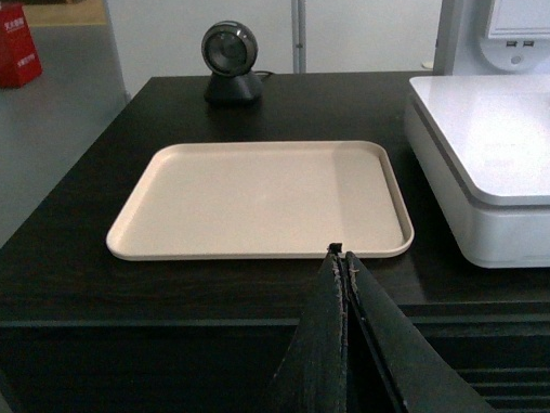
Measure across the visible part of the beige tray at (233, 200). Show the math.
True size ~ 29.8 cm
Edge pixels: (127, 202), (401, 198)
Size in the image = sqrt((401 - 127)**2 + (202 - 198)**2) = 274 px
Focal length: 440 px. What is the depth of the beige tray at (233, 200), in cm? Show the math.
Distance from the camera = focal length * true size / size in the image = 440 * 29.8 / 274 = 47.9 cm
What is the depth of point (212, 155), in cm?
58.3
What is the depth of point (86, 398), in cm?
41.0
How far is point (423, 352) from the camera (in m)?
0.07
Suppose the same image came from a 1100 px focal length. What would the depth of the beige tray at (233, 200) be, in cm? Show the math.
Distance from the camera = focal length * true size / size in the image = 1100 * 29.8 / 274 = 119.6 cm
